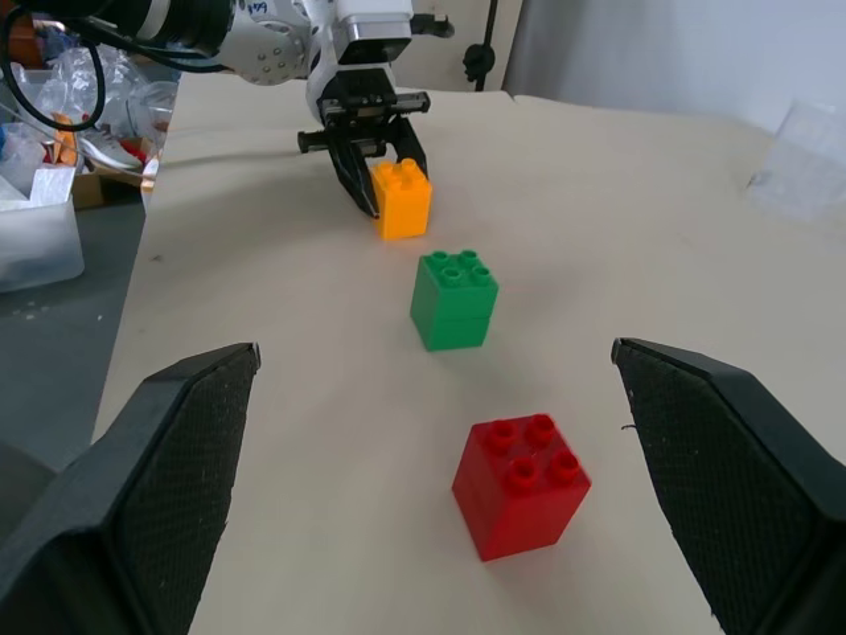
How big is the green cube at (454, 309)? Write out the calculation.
True size: about 4.9 cm
Edge pixels: (454, 253), (454, 348)
Apparent size = 348 - 253 = 95 px
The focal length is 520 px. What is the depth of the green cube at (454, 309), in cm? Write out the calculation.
Depth = focal length * true size / apparent size = 520 * 4.9 / 95 = 26.8 cm
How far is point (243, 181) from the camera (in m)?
0.40
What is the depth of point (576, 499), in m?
0.17
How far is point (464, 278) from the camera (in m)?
0.25
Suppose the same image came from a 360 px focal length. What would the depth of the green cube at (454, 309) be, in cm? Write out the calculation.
Depth = focal length * true size / apparent size = 360 * 4.9 / 95 = 18.6 cm
